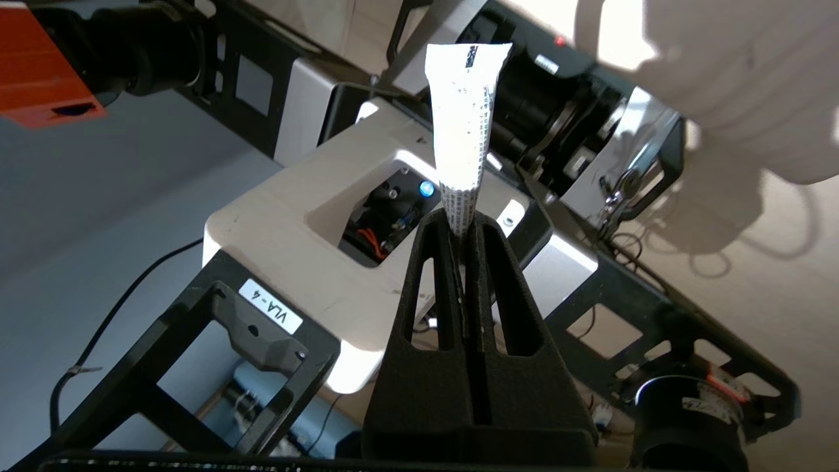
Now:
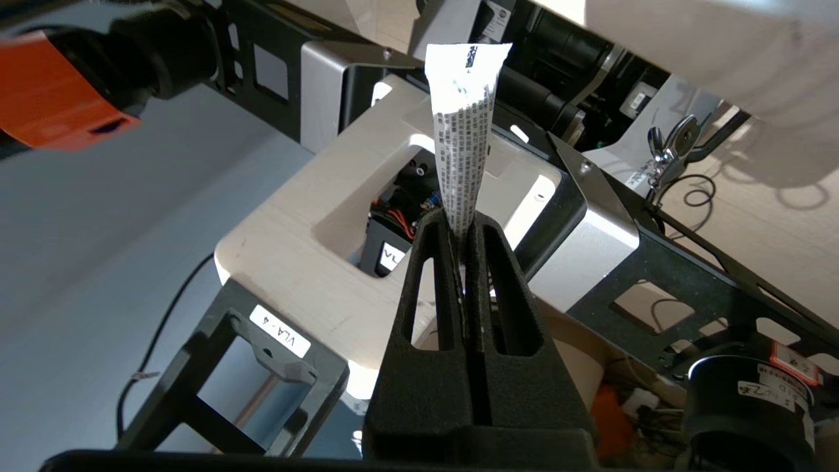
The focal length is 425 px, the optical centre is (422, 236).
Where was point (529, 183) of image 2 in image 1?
[501, 206]
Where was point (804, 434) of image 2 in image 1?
[739, 444]
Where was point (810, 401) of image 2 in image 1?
[740, 416]
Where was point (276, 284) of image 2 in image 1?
[269, 260]
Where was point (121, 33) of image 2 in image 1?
[105, 22]
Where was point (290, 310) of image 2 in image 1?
[282, 286]
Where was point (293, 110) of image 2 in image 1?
[272, 124]
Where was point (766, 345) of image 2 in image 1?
[703, 366]
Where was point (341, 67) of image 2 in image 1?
[330, 84]
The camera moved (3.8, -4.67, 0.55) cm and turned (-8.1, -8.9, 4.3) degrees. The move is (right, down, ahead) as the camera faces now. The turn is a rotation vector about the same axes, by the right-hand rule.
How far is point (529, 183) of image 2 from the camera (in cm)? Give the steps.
In image 1: (501, 206)
Lens distortion: small
With the camera's turn undone = (501, 206) rotated by (8.1, 8.9, -4.3) degrees = (570, 133)
Parallax in y = 133 − 183 = -50 px
Pixels from centre = 133 − 236 = -103 px
Depth = (focal length × move down − pixels from centre × move ahead) ÷ parallax = (425 × (-4.67) − (-103) × 0.55) ÷ (-50) = (-1984.75 − (-56.65)) ÷ (-50) = -1928.1 ÷ (-50) = 38.6 cm
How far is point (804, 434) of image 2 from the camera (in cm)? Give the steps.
In image 1: (739, 444)
Lens distortion: small
With the camera's turn undone = (739, 444) rotated by (8.1, 8.9, -4.3) degrees = (847, 369)
Parallax in y = 369 − 434 = -65 px
Pixels from centre = 369 − 236 = 133 px
Depth = (focal length × move down − pixels from centre × move ahead) ÷ parallax = (425 × (-4.67) − 133 × 0.55) ÷ (-65) = (-1984.75 − 73.15) ÷ (-65) = -2057.9 ÷ (-65) = 31.7 cm
